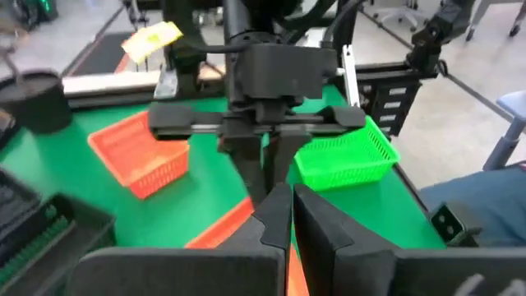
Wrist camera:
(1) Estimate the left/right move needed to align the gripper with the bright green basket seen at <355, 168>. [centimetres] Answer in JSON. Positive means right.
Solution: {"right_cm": 12.6}
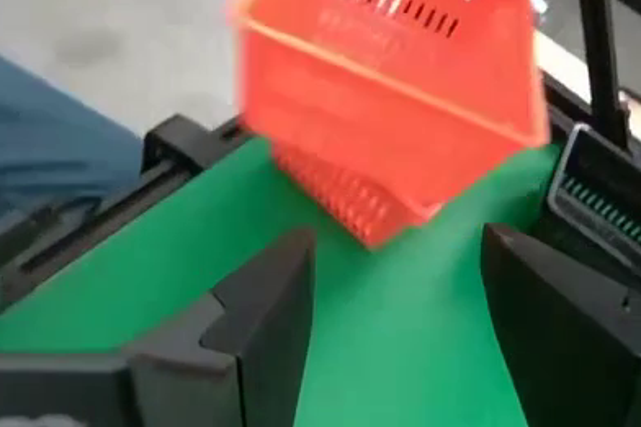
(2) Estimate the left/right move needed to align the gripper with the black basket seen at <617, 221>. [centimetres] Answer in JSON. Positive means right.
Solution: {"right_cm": 19.9}
